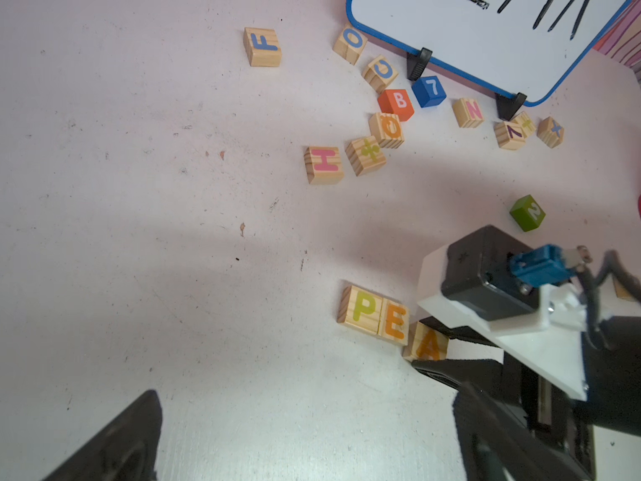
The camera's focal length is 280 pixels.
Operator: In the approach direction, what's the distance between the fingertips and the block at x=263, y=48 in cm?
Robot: 25.1 cm
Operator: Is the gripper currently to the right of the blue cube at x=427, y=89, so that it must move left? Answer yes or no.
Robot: No
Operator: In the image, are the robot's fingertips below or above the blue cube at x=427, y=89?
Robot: Below
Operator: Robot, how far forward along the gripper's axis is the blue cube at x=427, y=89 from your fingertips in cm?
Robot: 30.4 cm
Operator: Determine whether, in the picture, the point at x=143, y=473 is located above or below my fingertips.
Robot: Below
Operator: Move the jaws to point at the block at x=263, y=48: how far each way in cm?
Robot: Left by 3.0 cm; up by 12.5 cm
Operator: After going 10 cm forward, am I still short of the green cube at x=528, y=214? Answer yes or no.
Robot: Yes
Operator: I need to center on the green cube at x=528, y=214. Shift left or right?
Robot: Right
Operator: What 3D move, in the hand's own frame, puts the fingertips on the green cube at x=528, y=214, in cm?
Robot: Right by 26.9 cm; down by 2.7 cm; forward by 24.4 cm
